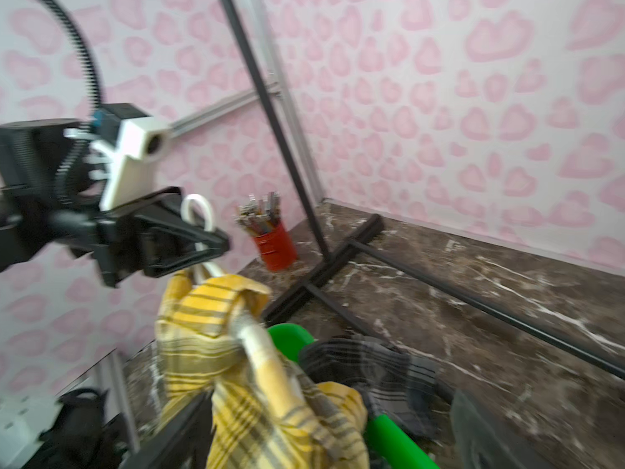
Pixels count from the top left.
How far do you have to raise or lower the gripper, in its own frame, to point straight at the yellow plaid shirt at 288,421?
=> It's 98 mm down in the gripper's frame.
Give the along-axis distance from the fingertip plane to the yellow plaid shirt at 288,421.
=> 43 mm from the fingertips.
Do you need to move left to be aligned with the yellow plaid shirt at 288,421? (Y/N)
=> Y.
